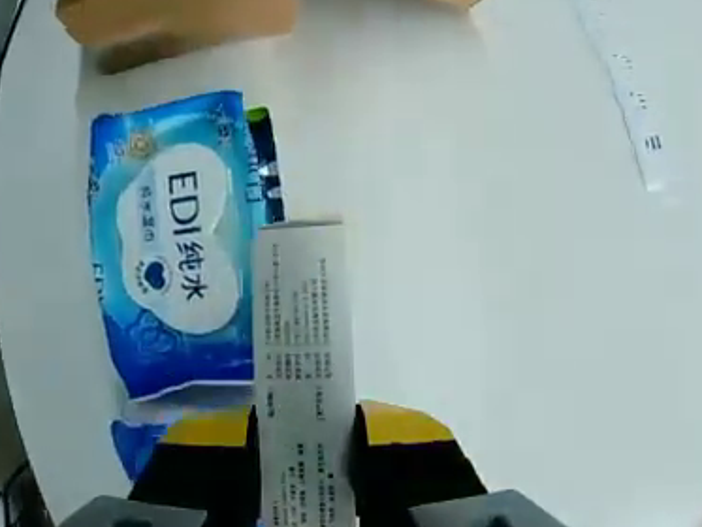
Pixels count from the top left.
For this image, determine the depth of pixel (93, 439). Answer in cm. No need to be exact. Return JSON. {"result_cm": 23}
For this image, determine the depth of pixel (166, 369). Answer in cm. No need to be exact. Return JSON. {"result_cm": 21}
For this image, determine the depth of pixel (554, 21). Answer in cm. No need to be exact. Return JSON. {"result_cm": 28}
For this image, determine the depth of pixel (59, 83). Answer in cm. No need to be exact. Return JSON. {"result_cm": 24}
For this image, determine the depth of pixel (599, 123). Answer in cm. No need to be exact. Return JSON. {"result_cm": 28}
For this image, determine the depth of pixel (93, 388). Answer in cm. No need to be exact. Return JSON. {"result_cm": 23}
